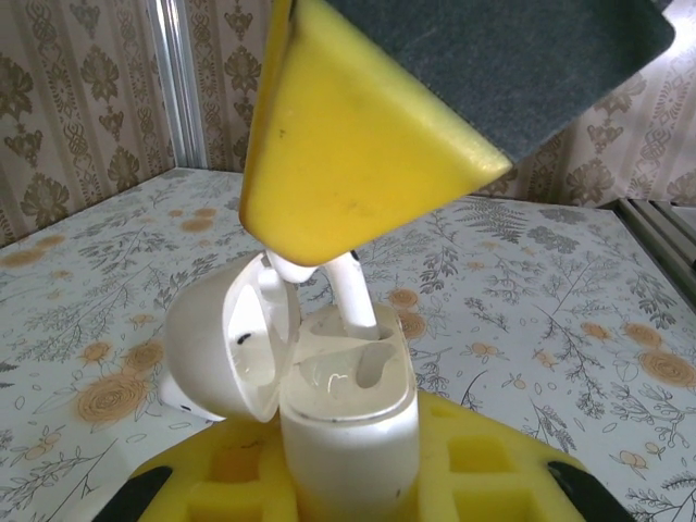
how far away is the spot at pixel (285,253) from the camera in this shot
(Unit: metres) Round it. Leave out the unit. 0.07
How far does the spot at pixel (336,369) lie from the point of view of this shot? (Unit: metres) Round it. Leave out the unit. 0.07
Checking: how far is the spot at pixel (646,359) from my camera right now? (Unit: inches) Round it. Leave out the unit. 13
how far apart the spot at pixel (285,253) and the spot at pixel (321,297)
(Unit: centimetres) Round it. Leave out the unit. 32
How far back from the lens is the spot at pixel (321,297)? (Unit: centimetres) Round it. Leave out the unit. 39
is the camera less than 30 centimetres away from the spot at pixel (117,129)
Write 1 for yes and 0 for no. 0
